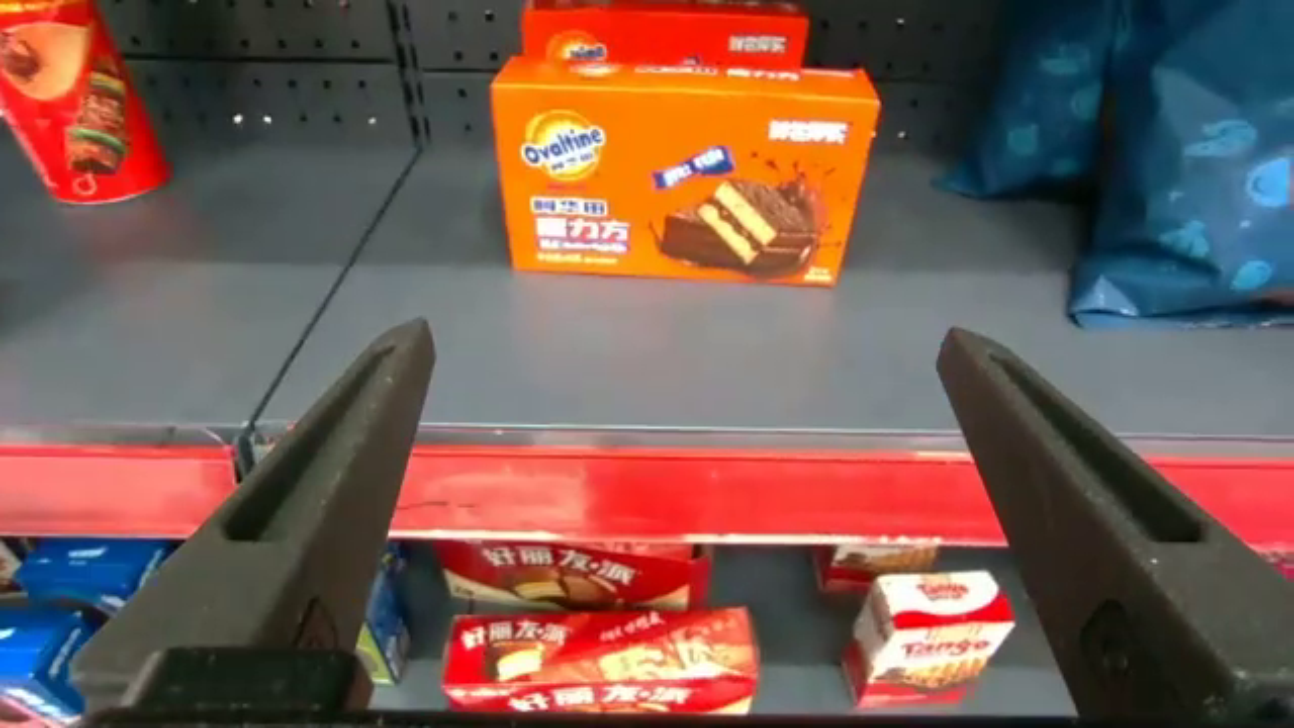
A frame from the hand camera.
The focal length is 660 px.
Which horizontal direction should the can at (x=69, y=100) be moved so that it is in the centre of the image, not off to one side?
right

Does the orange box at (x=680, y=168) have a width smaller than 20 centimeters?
yes

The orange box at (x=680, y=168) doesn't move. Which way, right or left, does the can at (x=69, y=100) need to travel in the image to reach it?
right

